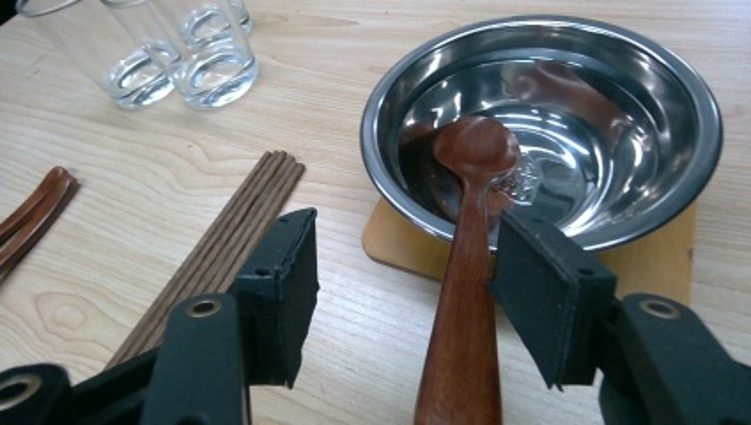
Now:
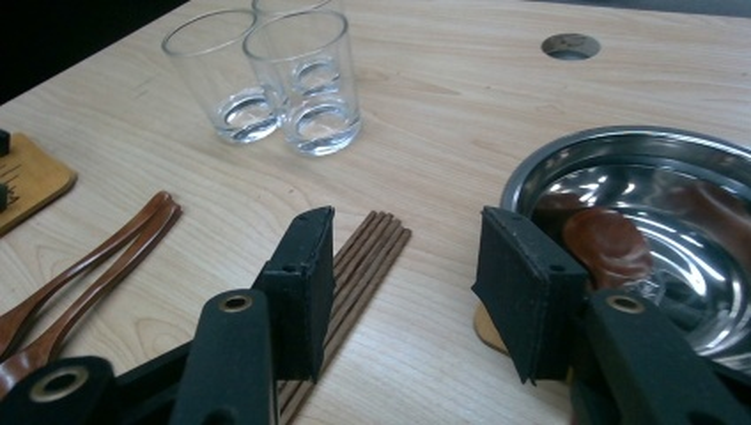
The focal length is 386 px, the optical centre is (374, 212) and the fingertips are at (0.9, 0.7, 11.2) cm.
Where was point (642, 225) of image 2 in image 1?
[509, 121]
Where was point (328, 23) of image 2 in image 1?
out of view
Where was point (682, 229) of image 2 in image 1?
[543, 113]
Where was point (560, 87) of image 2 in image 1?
[458, 1]
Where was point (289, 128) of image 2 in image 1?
[182, 83]
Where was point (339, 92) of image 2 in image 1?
[233, 40]
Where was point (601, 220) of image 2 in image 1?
[470, 129]
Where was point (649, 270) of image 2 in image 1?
[524, 162]
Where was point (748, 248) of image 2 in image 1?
[599, 113]
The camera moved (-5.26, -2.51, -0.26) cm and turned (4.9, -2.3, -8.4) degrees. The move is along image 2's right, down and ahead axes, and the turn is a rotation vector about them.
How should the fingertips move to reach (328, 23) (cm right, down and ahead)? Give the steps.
Same point in image 1: out of view, so can't triangulate
Estimated depth ≈ 27.9 cm
Right of the camera = (x - centre x) * depth / focal length = (328 - 374) * 27.9 / 386 = -3.3 cm
Down from the camera = (y - centre y) * depth / focal length = (23 - 212) * 27.9 / 386 = -13.7 cm
From the fingertips = (right, down, depth) - fingertips = (-3.3, -13.7, 27.9) - (0.9, 0.7, 11.2) = (-4.2, -14.4, 16.7) cm
Is that point where the fingertips would close? no
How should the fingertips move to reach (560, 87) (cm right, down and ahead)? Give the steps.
Same point in image 1: (458, 1)
Lens distortion: small
With the camera's turn undone = (458, 1) rotated by (-4.9, 2.3, 8.4) degrees = (497, 55)
Parallax in x = 497 - 560 = -63 px
Pixels from centre = 497 - 374 = 123 px
Depth = (focal length * move right - pixels from centre * move ahead) / parallax = (386 * (-5.26) - 123 * (-0.26)) / (-63) = (-2030.36 - (-31.98)) / (-63) = -1998.38 / (-63) = 31.7 cm
Right of the camera = (x - centre x) * depth / focal length = (560 - 374) * 31.7 / 386 = 15.3 cm
Down from the camera = (y - centre y) * depth / focal length = (87 - 212) * 31.7 / 386 = -10.3 cm
From the fingertips = (right, down, depth) - fingertips = (15.3, -10.3, 31.7) - (0.9, 0.7, 11.2) = (14.4, -11.0, 20.5) cm
Is that point where the fingertips would close? no
